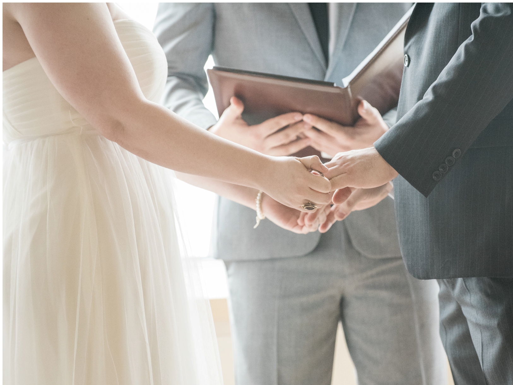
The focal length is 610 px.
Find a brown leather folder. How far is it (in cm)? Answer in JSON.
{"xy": [318, 93], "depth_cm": 110.4}
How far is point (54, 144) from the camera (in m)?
0.924
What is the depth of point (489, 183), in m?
0.908
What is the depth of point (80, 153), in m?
0.924
